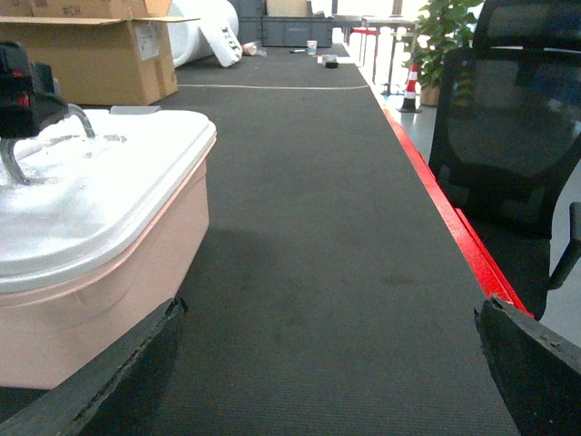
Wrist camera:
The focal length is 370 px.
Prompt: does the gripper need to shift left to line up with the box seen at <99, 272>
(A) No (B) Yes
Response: (B)

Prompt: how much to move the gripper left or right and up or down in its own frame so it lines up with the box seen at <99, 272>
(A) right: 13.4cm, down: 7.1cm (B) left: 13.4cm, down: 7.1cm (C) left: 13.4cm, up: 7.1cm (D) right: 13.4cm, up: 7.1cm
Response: (B)

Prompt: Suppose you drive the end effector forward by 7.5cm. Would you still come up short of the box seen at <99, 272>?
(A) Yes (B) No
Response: (A)

